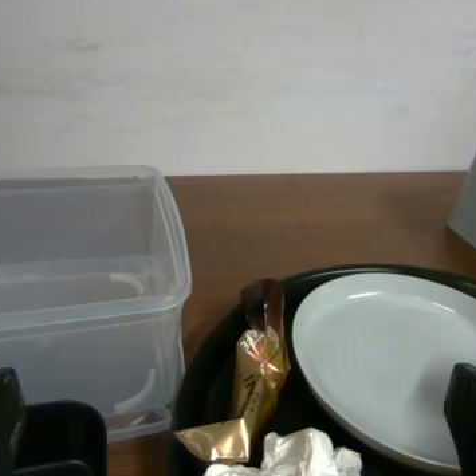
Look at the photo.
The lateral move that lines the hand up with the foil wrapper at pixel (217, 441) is 1.1 centimetres left.
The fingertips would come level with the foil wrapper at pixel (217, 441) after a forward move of 9.2 centimetres.
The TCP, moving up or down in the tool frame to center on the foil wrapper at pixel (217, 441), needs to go 13.2 centimetres down.
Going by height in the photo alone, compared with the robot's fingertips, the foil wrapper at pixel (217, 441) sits lower.
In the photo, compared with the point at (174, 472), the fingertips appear higher.
